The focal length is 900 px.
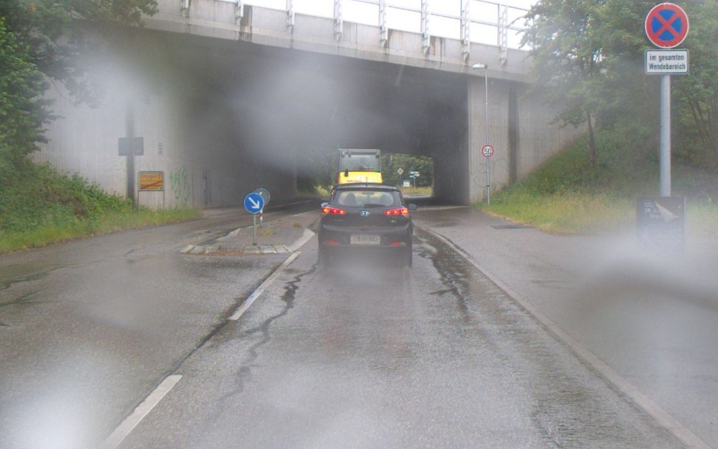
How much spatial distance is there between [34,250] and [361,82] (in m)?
29.5

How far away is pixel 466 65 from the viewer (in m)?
45.9

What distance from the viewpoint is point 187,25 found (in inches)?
1499

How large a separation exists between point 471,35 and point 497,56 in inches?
92.4

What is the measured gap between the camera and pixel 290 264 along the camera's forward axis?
63.6 ft

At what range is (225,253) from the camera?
741 inches

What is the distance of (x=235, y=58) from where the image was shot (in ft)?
136

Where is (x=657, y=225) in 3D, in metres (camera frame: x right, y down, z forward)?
(8.32, 0.03, 24.80)

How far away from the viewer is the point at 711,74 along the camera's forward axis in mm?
33489

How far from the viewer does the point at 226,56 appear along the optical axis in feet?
135

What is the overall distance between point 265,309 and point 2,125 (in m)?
7.75

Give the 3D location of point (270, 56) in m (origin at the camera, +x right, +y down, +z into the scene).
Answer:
(-4.22, -7.60, 42.35)

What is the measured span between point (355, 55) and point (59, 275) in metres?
29.4

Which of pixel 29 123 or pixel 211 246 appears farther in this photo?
pixel 29 123

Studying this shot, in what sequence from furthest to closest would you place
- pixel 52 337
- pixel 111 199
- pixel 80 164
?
pixel 80 164 → pixel 111 199 → pixel 52 337

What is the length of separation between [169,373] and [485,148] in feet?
115

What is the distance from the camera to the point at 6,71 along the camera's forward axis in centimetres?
2243

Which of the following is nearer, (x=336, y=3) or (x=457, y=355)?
(x=457, y=355)

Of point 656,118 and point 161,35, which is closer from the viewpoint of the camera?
point 656,118

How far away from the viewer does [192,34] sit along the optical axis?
38.3 metres

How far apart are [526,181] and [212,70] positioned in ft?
55.9

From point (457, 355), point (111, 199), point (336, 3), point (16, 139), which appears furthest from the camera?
point (336, 3)

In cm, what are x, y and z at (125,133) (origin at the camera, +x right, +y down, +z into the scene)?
(-977, -363, 3761)
